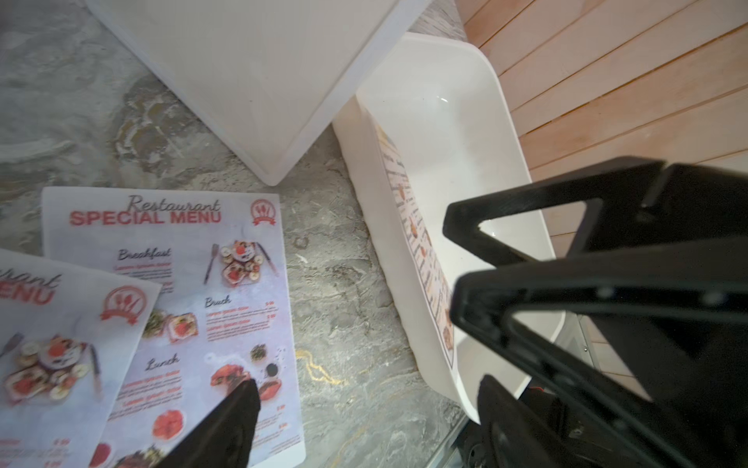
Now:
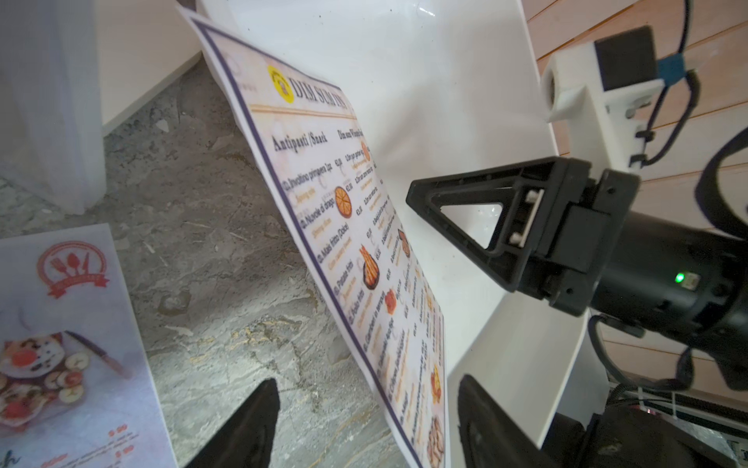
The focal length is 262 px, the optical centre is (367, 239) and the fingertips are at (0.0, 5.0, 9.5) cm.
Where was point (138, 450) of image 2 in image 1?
[277, 318]
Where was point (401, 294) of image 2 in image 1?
[432, 270]
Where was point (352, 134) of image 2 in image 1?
[401, 164]
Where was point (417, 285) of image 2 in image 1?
[437, 268]
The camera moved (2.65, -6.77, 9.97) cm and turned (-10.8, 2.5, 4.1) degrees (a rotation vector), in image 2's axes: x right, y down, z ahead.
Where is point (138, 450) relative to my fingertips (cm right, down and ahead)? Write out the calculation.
Same point in image 1: (277, 318)
Lens distortion: small
Without the rotation = (277, 318) rotated by (10.8, -2.5, -4.1) degrees = (272, 274)
Shift in y = 274 - 450 = -176 px
Pixels from centre = 274 - 239 = 35 px
Depth = (focal length * move down - pixels from centre * move ahead) / shift = (262 * (-6.77) - 35 * 9.97) / (-176) = (-1773.74 - 348.95) / (-176) = -2122.69 / (-176) = 12.1 cm
Right of the camera ≈ -10.6 cm
Down from the camera ≈ 9.2 cm
Offset = (right, down, depth) - fingertips = (-10.6, 9.2, 12.1) - (0.0, 5.0, 9.5) = (-10.6, 4.2, 2.6) cm
Between the fingers? no
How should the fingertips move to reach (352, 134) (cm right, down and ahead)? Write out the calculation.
Same point in image 1: (401, 164)
Lens distortion: small
Without the rotation = (401, 164) rotated by (10.8, -2.5, -4.1) degrees = (384, 105)
Shift in x = 384 - 352 = 32 px
Pixels from centre = 384 - 367 = 17 px
Depth = (focal length * move right - pixels from centre * move ahead) / shift = (262 * 2.65 - 17 * 9.97) / 32 = (694.3 - 169.49) / 32 = 524.81 / 32 = 16.4 cm
Right of the camera ≈ -1.0 cm
Down from the camera ≈ -6.1 cm
Offset = (right, down, depth) - fingertips = (-1.0, -6.1, 16.4) - (0.0, 5.0, 9.5) = (-1.0, -11.1, 6.9) cm
Between the fingers? no
